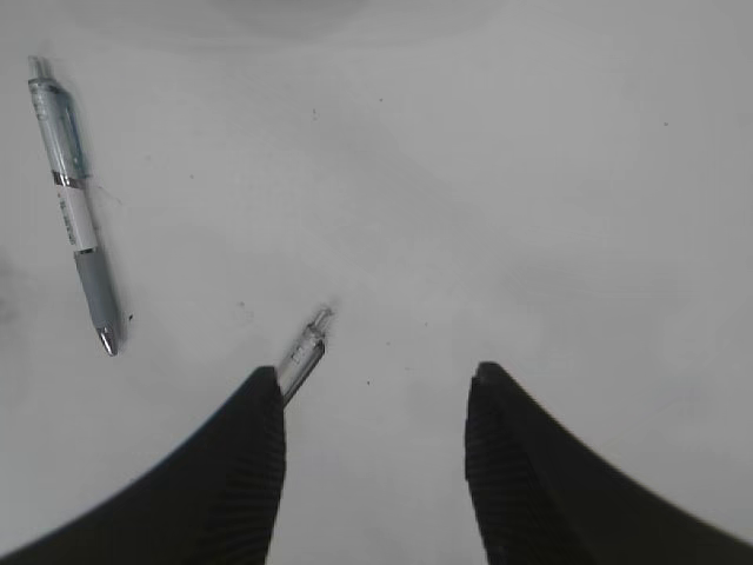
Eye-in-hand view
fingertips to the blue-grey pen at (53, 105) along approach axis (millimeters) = 189
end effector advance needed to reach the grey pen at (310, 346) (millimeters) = 157
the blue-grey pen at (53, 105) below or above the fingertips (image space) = above
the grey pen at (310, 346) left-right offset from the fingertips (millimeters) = left by 30
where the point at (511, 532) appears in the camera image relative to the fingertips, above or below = below
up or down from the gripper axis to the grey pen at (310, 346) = down
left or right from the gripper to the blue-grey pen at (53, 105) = left
